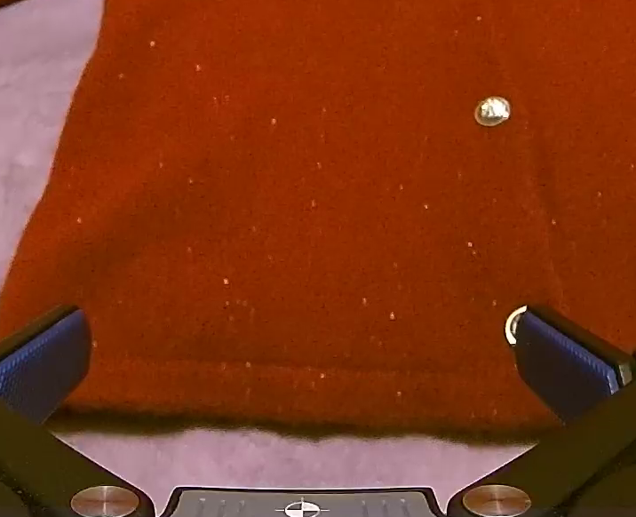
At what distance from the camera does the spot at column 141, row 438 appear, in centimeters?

26.8

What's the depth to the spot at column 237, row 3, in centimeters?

35.2

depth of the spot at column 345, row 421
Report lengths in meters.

0.258

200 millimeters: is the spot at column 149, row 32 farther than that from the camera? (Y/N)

Y

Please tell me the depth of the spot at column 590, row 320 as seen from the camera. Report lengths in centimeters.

26.3

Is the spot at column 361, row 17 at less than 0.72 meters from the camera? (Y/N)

Y

